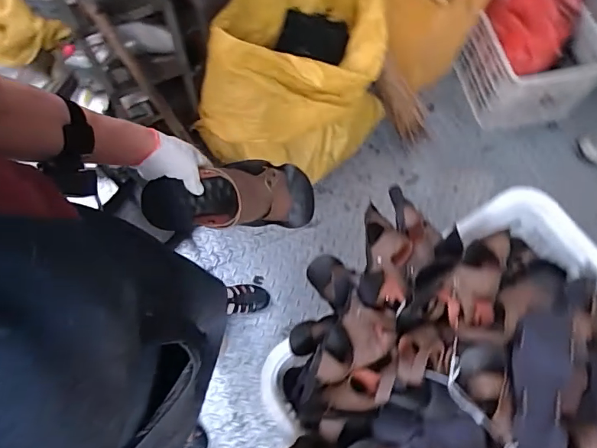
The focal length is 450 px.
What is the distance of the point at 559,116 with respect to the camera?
155.0 centimetres

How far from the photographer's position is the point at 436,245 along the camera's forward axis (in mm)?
973

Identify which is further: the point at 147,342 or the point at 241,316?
the point at 241,316

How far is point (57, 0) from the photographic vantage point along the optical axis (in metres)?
0.95

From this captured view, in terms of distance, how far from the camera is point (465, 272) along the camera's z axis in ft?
2.84

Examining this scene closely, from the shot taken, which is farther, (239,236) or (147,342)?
(239,236)

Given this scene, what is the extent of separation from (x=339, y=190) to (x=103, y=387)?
121.6 centimetres

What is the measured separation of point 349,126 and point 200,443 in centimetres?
97.9

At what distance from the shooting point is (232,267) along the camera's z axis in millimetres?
1389

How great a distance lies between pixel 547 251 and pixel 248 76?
0.83 metres

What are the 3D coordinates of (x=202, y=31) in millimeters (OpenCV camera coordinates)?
(-312, -622, 1455)

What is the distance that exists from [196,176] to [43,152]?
0.21 m

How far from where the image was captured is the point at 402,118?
4.941ft

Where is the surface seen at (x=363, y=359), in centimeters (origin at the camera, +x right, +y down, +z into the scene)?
(12.4, 26.0, 86.1)

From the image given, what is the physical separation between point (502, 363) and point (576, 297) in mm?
306

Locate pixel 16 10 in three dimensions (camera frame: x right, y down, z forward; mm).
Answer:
(-864, -654, 1377)

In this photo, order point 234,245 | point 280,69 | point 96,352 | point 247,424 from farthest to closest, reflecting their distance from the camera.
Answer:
point 234,245
point 247,424
point 280,69
point 96,352

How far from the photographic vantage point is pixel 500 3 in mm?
1319

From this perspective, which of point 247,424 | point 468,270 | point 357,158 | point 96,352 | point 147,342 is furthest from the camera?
point 357,158

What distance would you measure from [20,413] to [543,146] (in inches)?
66.57

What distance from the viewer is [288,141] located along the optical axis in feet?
4.06

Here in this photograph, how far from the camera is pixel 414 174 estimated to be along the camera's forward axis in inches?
59.73

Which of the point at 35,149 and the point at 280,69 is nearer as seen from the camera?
the point at 35,149
